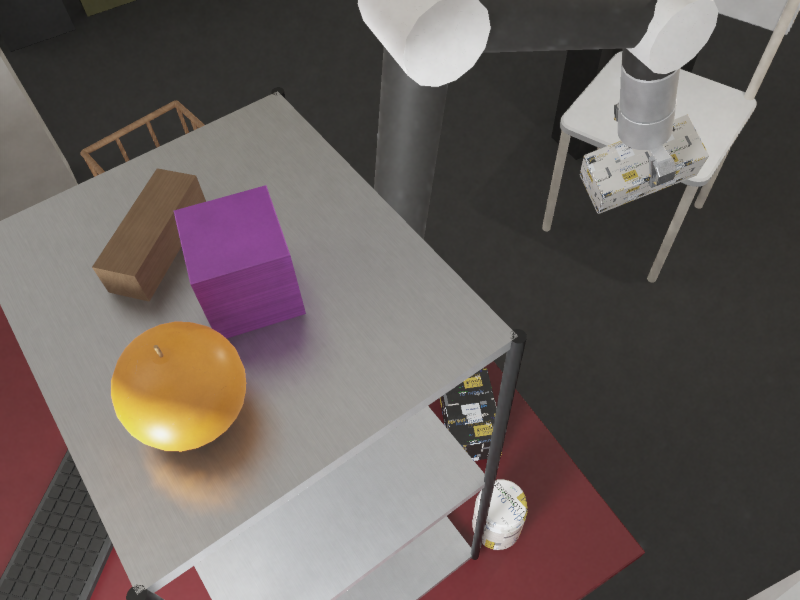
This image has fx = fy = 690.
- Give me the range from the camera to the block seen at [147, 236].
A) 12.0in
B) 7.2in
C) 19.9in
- C
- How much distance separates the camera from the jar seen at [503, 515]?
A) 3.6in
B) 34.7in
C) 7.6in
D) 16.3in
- B
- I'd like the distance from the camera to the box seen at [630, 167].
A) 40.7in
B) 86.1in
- A
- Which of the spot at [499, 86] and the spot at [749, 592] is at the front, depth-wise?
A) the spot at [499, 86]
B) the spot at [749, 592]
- B
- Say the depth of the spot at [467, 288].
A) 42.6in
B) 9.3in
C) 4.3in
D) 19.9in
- D
